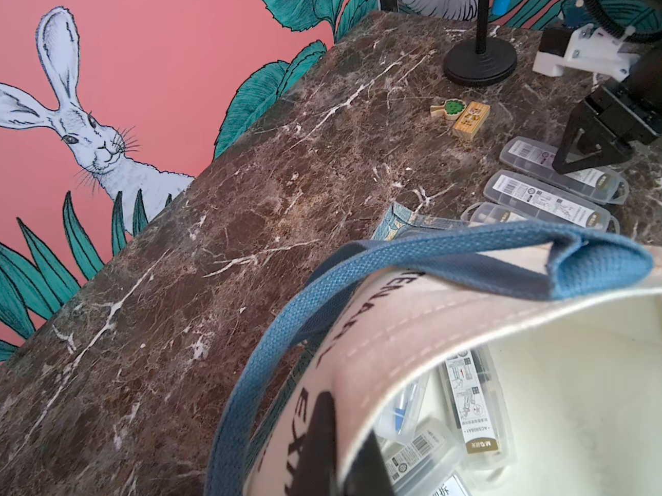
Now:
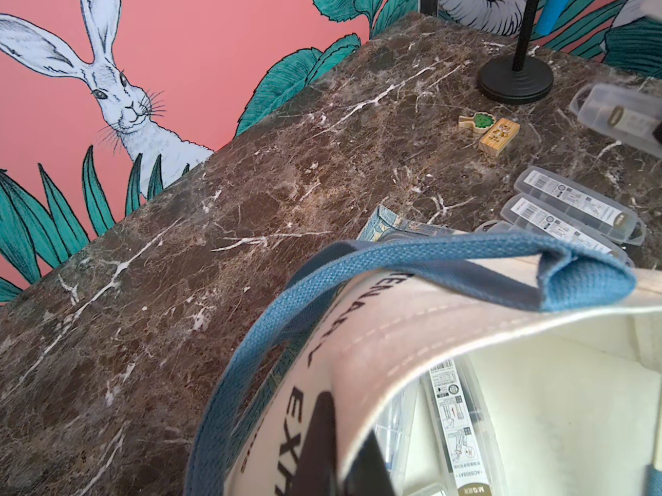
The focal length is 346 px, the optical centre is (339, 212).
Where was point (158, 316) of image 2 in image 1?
[157, 351]
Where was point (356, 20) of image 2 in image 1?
[318, 27]
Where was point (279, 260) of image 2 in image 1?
[271, 276]
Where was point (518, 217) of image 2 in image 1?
[501, 194]
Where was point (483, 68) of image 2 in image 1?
[447, 55]
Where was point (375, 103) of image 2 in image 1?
[347, 105]
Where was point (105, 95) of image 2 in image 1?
[76, 139]
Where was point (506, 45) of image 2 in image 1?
[467, 29]
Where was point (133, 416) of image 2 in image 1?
[144, 455]
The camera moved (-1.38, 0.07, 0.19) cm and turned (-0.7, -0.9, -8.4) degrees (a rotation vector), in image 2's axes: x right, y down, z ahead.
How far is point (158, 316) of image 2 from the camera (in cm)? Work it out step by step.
Same point in image 1: (157, 351)
Lens distortion: small, but non-square pixels can throw off triangulation
Estimated depth ≈ 43.9 cm
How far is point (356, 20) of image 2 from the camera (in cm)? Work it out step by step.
Same point in image 1: (318, 27)
Lens distortion: small, but non-square pixels can throw off triangulation
Estimated depth ≈ 70.8 cm
